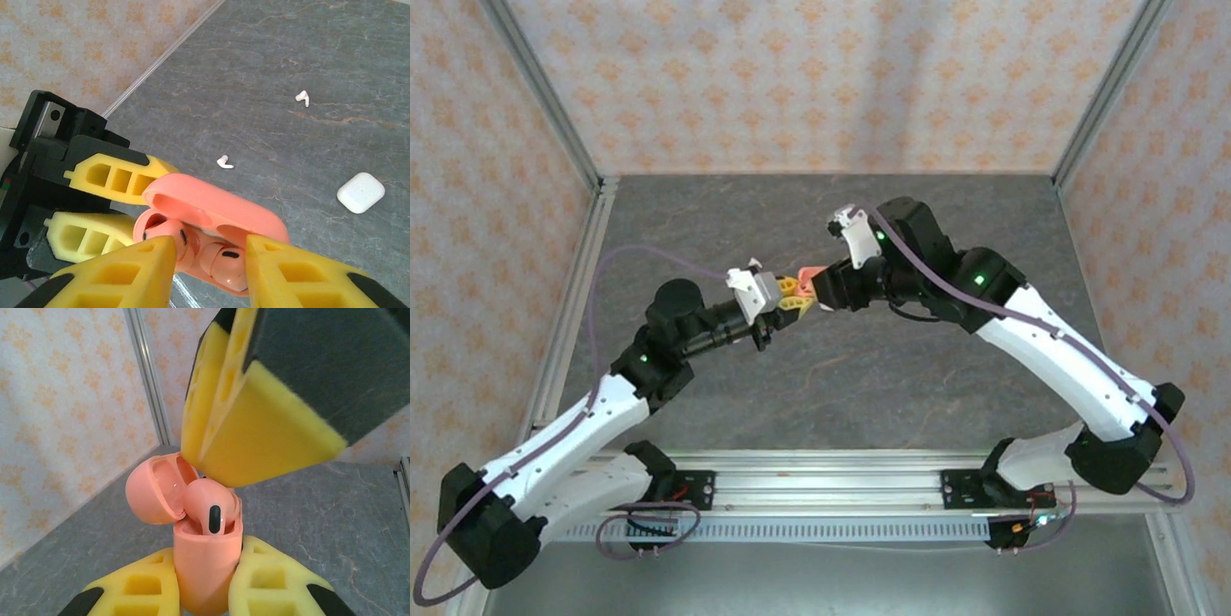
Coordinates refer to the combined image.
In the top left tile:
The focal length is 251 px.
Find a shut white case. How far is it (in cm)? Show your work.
Location: (360, 192)
Edges: (346, 207), (375, 178)
Apparent span = sqrt((375 - 346)^2 + (207 - 178)^2) = 41 px
True span: about 6.0 cm
Depth = focal length * true span / apparent span = 251 * 6.0 / 41 = 36.7 cm
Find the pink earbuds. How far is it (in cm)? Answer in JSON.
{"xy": [224, 263], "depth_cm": 9.8}
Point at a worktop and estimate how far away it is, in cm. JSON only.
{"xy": [320, 51], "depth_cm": 50.5}
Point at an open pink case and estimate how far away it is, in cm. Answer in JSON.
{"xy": [218, 205], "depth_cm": 9.3}
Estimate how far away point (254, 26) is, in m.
0.599
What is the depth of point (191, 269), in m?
0.106
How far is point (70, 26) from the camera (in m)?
0.553
